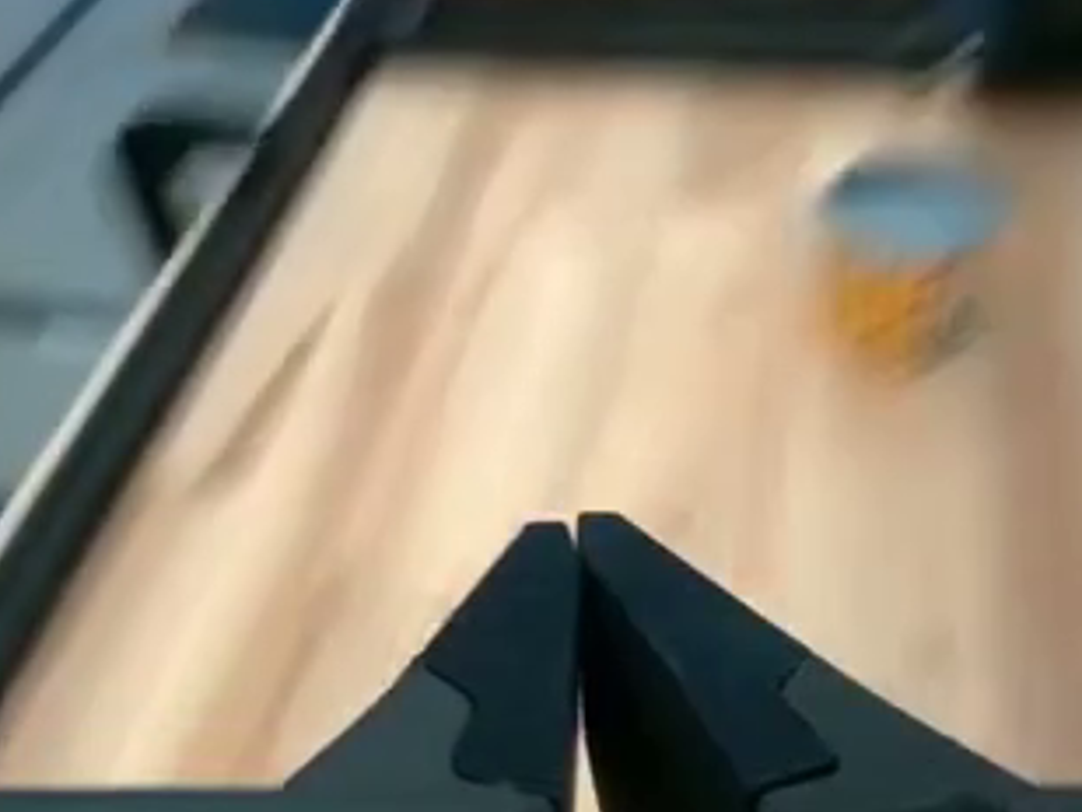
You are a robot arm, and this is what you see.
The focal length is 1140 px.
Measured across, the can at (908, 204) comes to 5.3 cm.
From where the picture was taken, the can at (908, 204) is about 41.5 cm away.
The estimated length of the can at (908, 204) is 8.1 cm.
